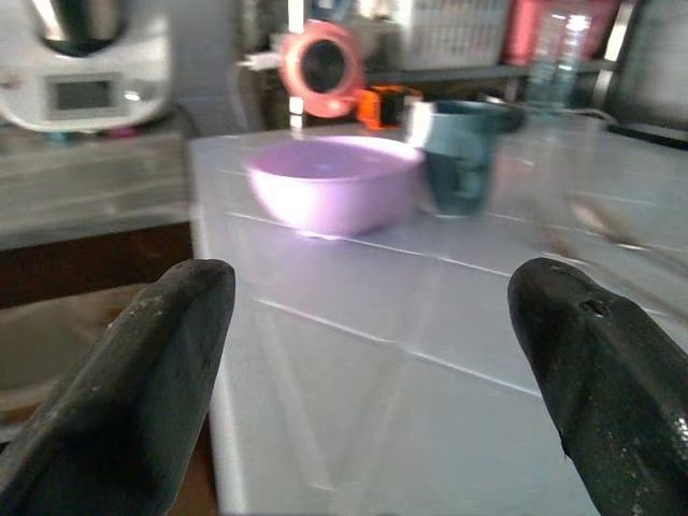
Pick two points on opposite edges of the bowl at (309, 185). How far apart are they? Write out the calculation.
Actual size ~ 13.9 cm
Endpoints: (249, 185), (418, 185)
Apparent size = 418 - 249 = 169 px
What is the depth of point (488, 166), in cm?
37.9
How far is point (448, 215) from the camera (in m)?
0.403
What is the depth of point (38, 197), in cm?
50.4
